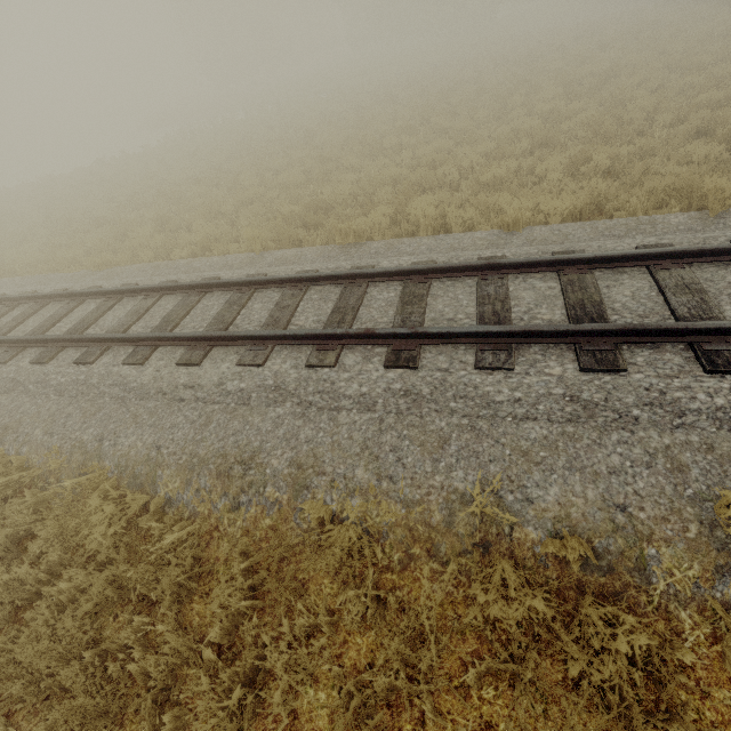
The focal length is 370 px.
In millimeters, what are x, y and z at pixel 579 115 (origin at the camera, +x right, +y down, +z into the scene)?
(6184, -7207, 10555)

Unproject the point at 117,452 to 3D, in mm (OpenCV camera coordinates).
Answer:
(-3210, 1129, 4723)

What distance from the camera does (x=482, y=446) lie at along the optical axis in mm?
3678

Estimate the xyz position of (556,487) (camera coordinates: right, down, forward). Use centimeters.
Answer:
(171, 108, 326)

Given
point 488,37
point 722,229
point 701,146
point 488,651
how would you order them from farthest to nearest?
1. point 488,37
2. point 701,146
3. point 722,229
4. point 488,651

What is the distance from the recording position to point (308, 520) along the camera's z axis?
3.79 metres

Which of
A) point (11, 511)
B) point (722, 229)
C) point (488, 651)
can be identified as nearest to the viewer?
point (488, 651)

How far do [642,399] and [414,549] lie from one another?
2.65 meters

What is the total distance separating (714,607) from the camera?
2.62 m

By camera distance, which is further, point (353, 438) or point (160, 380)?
point (160, 380)

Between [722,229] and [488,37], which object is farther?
[488,37]

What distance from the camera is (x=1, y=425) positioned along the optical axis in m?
5.63

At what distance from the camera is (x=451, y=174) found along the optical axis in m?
9.86

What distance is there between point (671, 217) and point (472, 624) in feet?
22.2

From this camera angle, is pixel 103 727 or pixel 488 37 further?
pixel 488 37

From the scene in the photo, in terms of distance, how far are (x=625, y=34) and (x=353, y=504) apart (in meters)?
26.3

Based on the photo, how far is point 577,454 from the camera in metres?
3.42

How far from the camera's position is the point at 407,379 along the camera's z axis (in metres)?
4.34

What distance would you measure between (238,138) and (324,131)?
679cm

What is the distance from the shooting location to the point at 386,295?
572 cm
